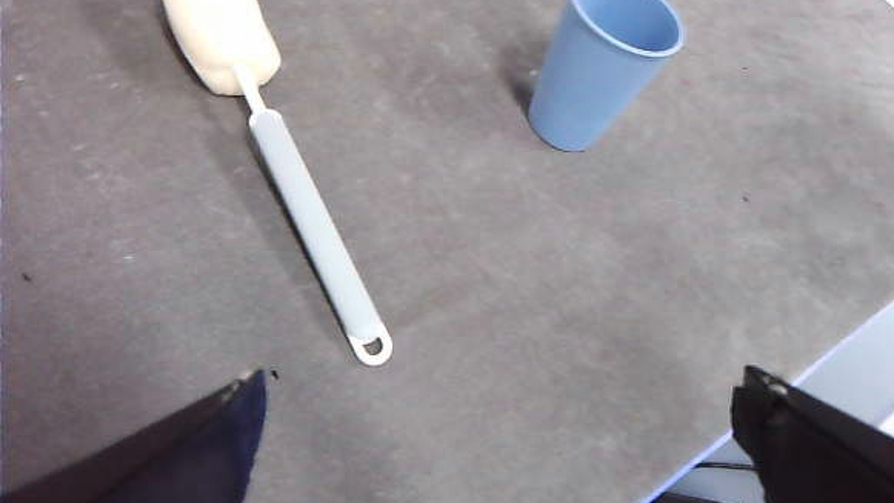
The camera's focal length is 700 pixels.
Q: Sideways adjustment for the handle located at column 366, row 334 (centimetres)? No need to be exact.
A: left 7
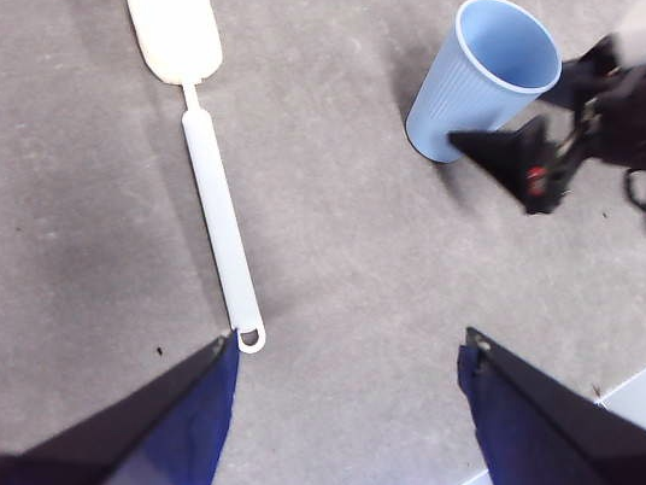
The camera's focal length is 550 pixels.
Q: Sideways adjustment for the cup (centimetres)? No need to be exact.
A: right 11
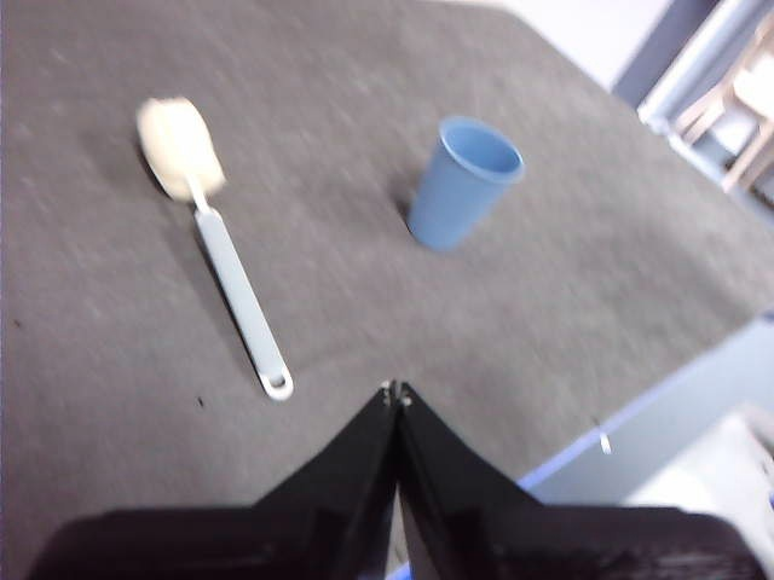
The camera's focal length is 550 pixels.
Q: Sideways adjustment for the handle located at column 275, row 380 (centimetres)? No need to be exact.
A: left 8
